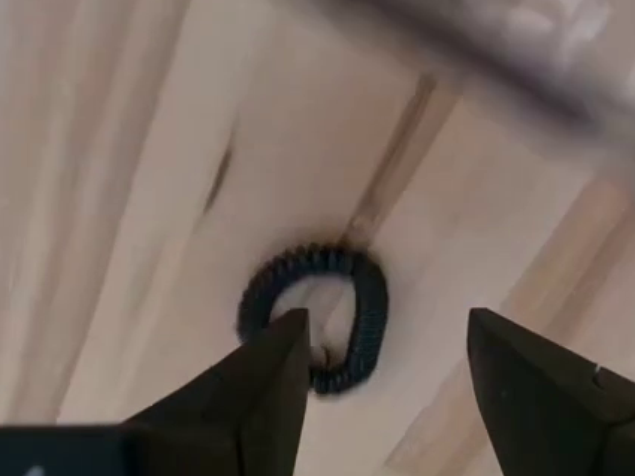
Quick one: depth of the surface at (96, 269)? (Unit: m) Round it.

Its depth is about 0.16 meters.

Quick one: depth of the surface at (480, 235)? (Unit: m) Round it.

Its depth is about 0.14 meters.

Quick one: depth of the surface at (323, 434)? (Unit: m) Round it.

Its depth is about 0.17 meters.

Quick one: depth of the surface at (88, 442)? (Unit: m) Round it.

Its depth is about 0.04 meters.

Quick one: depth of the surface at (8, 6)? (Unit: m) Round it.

Its depth is about 0.13 meters.

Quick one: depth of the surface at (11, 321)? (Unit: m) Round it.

Its depth is about 0.17 meters.

